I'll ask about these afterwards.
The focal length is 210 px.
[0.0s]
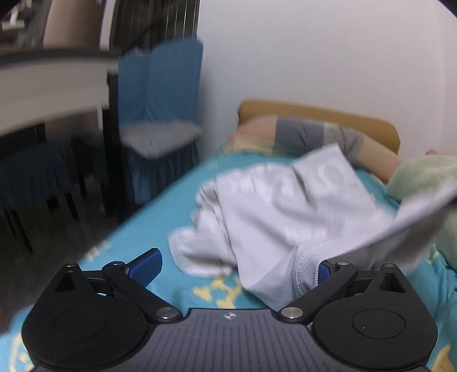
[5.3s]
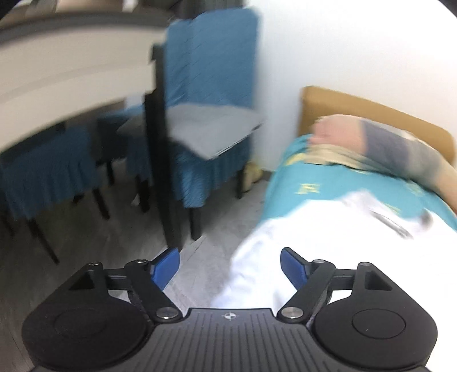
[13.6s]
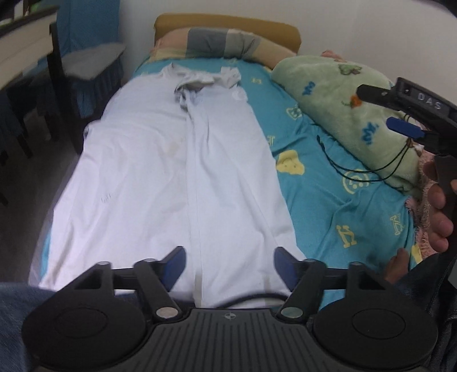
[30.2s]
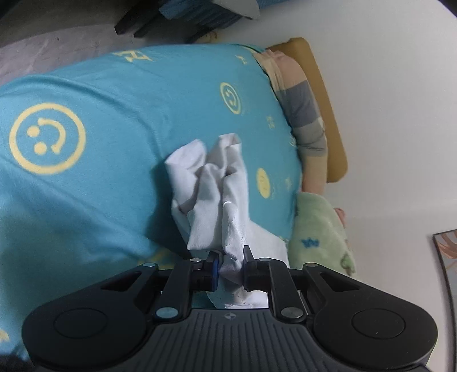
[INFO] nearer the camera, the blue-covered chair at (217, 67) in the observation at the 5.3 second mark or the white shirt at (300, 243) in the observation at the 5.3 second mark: The white shirt.
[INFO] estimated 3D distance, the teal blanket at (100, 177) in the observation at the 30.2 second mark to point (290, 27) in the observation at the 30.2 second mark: 1.187 metres.
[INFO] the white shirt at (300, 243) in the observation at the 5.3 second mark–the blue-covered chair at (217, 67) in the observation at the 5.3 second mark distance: 0.819 metres.
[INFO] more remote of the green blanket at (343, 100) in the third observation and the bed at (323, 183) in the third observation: The green blanket.
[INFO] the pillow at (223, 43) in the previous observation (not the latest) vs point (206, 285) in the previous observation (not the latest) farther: The pillow at (223, 43) in the previous observation (not the latest).
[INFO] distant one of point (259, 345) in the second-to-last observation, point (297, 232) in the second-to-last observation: Point (297, 232) in the second-to-last observation.
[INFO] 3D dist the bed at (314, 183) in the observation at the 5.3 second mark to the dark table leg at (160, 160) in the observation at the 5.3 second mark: 0.395 metres.
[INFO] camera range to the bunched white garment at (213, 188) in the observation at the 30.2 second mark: 0.172 metres.
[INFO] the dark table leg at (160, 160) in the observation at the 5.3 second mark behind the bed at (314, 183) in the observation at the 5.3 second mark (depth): 0.142 metres.
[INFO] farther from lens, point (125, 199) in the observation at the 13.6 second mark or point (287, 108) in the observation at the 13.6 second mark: Point (287, 108) in the observation at the 13.6 second mark.
